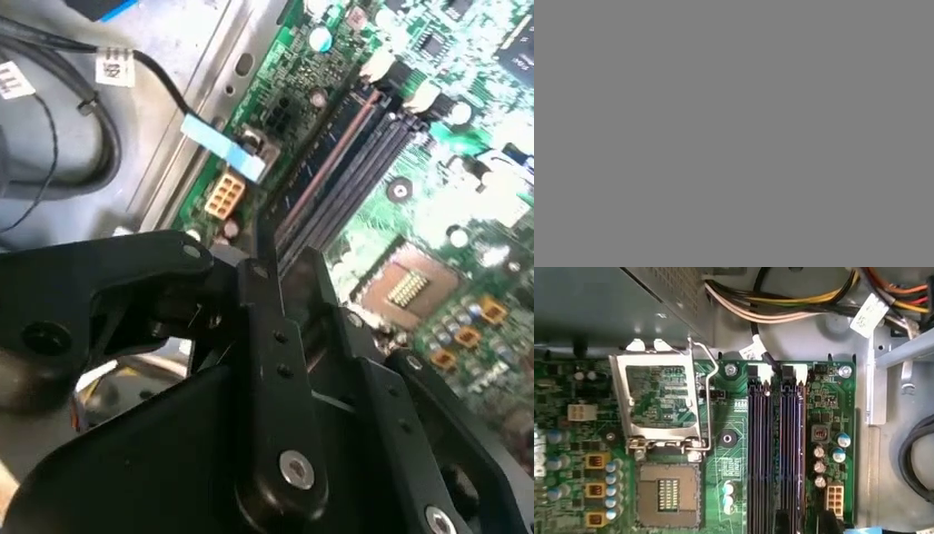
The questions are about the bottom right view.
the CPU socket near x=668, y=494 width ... 40 mm
